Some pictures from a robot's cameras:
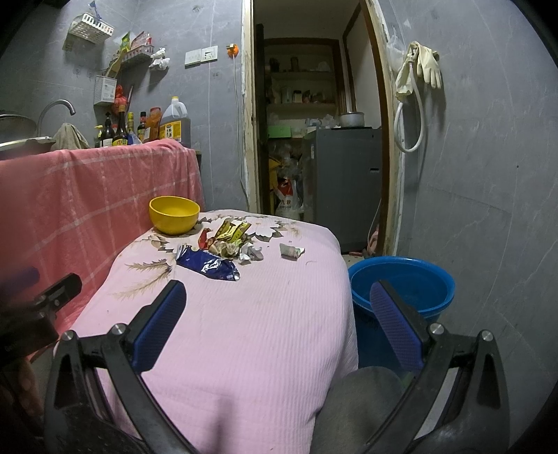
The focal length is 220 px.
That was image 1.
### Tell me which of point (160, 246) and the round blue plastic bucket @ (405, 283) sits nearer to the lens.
Point (160, 246)

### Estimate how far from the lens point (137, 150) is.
0.457 metres

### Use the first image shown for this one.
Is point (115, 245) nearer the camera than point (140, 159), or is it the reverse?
Point (115, 245)

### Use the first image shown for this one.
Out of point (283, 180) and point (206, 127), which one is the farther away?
Point (283, 180)

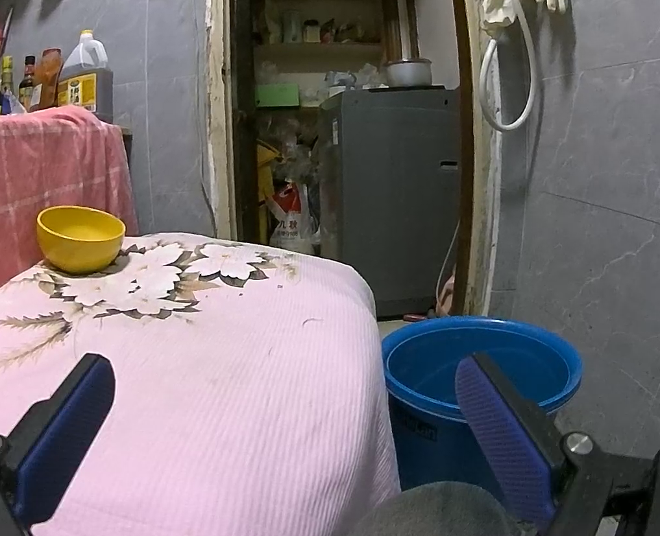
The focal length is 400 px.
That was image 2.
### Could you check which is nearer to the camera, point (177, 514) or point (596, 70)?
Point (177, 514)

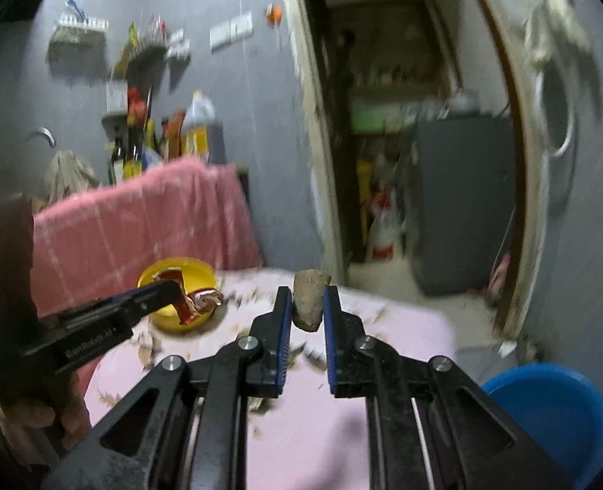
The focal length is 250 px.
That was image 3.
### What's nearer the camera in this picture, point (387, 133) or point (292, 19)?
Point (292, 19)

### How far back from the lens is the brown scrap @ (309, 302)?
0.120 metres

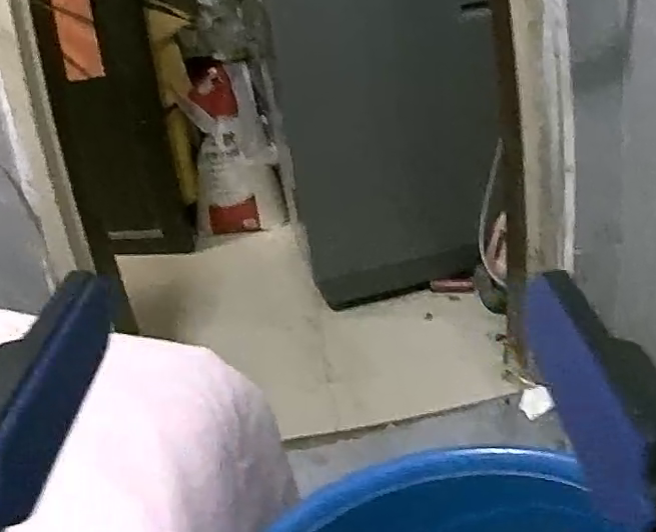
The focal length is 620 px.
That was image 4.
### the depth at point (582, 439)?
0.095 metres

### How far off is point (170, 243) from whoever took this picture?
1.719 metres

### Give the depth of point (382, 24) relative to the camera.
1.071 metres

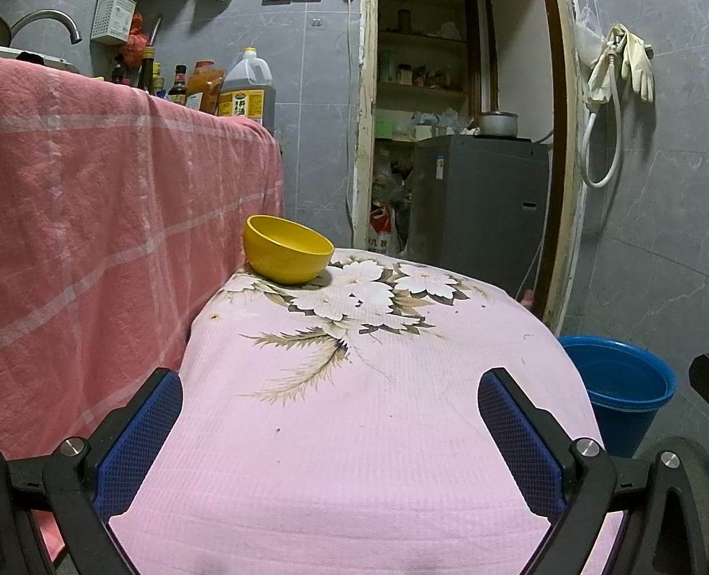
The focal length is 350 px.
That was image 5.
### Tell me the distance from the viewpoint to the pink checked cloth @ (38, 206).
0.129 metres

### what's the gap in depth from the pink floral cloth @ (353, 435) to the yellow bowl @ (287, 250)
0.216 metres

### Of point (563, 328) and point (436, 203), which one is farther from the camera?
Point (436, 203)

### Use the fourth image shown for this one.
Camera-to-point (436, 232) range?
1.287 metres

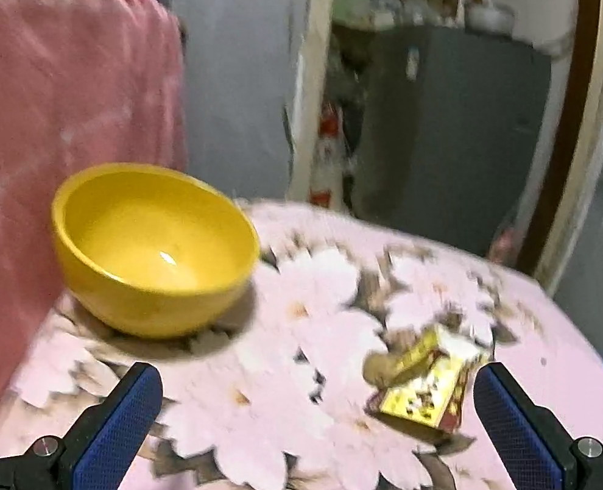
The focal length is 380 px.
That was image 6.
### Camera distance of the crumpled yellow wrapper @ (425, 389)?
0.204 metres

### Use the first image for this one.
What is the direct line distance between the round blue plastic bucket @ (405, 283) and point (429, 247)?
0.479 metres

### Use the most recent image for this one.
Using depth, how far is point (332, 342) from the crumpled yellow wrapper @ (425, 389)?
0.075 metres

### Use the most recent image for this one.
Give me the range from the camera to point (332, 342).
0.253 metres

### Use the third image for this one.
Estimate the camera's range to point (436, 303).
1.068 metres

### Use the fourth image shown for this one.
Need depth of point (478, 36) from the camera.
1.106 metres

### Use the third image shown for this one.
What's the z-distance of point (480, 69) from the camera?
0.853 metres

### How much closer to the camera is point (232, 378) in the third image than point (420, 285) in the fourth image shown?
1.308 metres

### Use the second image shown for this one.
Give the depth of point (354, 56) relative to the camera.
2.078 metres

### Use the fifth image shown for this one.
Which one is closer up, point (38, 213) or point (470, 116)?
Point (38, 213)

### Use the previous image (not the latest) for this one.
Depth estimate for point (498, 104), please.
1.805 metres

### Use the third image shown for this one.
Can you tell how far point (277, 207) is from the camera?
0.770 metres

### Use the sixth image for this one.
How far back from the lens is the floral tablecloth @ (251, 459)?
0.165 metres

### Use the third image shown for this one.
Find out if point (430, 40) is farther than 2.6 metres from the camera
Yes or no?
No

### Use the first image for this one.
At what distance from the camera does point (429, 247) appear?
0.811 metres

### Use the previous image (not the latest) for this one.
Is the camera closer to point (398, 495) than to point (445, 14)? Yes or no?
Yes

